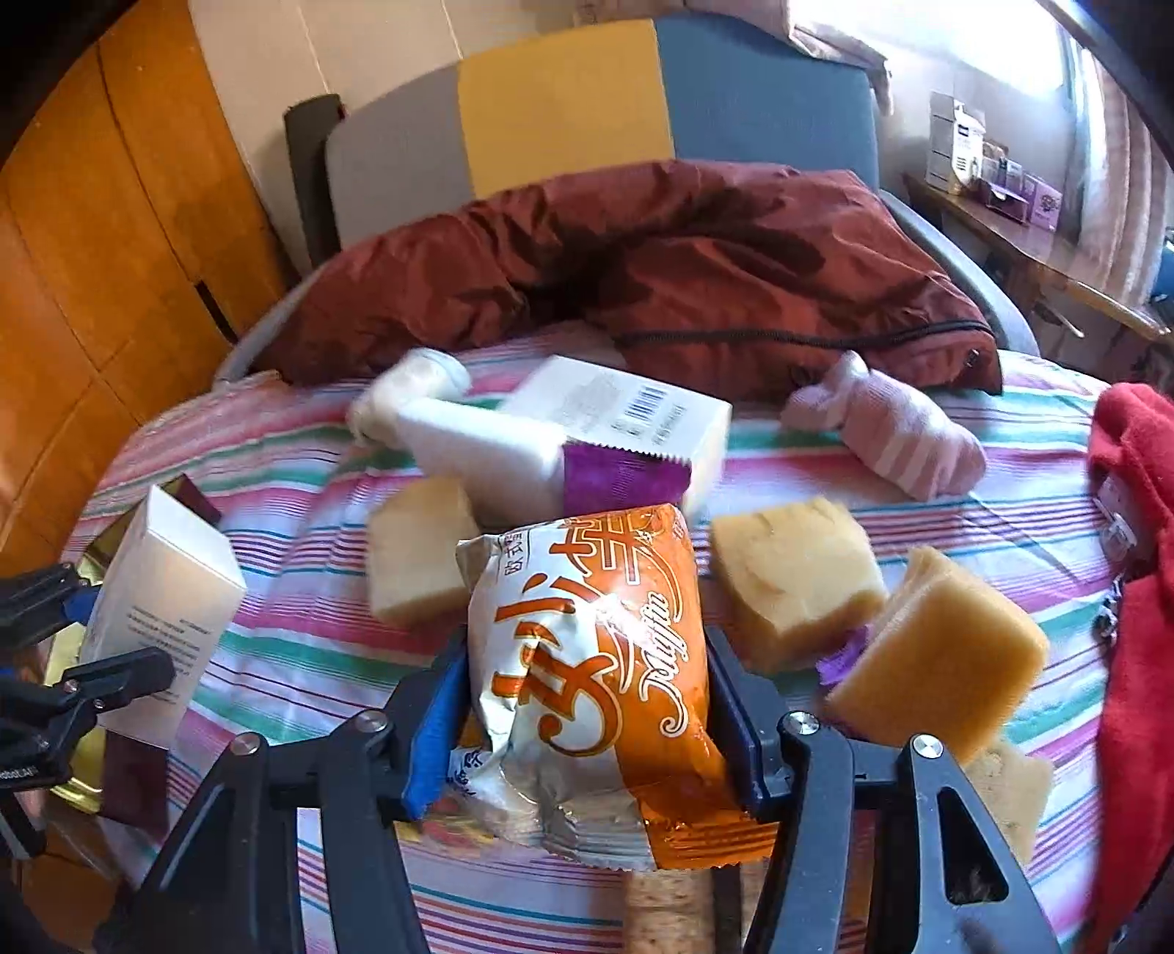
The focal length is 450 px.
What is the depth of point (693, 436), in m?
0.18
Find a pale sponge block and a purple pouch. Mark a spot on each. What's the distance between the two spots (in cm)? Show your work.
Pale sponge block: pixel (797, 571), depth: about 15.4 cm
Purple pouch: pixel (601, 478), depth: about 16.4 cm
Difference in the image plane: about 8.0 cm
Depth difference = 16.4 - 15.4 = 1.0 cm
Distance = sqrt(difference in the image plane^2 + depth difference^2) = sqrt(8.0^2 + 1.0^2) = 8.1 cm
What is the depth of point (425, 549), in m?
0.18
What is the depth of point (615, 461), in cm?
16.6
